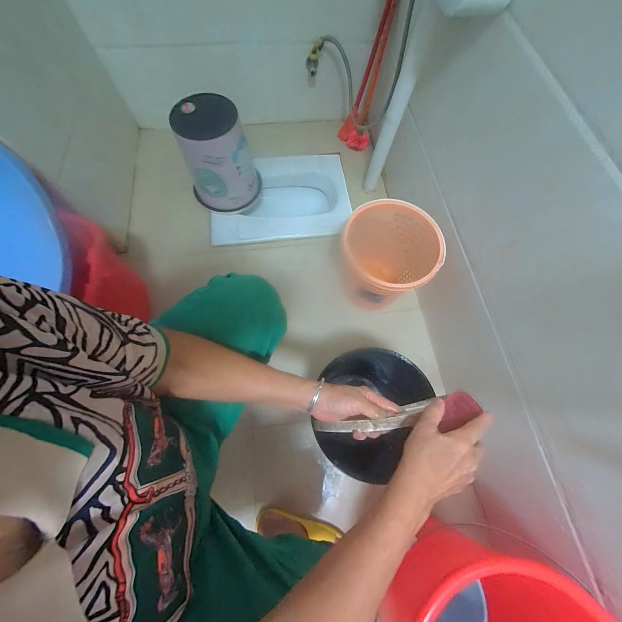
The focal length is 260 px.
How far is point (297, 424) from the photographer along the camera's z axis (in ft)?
2.517

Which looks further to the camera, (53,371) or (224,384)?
(224,384)

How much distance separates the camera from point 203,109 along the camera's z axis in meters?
0.831

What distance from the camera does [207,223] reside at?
1020mm

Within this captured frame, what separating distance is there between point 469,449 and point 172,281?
1012mm

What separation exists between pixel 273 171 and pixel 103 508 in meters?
1.190

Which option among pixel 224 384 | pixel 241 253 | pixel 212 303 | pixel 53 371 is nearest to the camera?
pixel 53 371

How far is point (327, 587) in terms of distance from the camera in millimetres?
237

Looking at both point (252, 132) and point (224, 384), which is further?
point (252, 132)

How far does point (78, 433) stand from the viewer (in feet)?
0.645

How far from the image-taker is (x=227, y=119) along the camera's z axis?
2.575ft

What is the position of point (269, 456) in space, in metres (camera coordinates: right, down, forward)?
(-0.118, 0.414, 0.742)

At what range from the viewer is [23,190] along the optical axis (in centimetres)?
56.0

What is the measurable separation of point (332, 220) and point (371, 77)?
589 mm

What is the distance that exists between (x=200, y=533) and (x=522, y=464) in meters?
0.690

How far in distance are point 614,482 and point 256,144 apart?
62.59 inches

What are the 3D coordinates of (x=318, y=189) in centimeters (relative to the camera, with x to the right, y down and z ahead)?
(3.5, -54.5, 117.4)

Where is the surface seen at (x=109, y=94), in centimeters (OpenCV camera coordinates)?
(-82.5, -88.9, 107.0)

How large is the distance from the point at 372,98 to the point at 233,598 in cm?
140.0

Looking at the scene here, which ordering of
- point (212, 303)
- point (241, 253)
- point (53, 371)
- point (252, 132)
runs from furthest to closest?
point (252, 132)
point (241, 253)
point (212, 303)
point (53, 371)

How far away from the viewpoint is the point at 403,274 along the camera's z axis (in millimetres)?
855

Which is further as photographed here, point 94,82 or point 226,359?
point 94,82

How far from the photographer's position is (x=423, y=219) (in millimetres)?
706
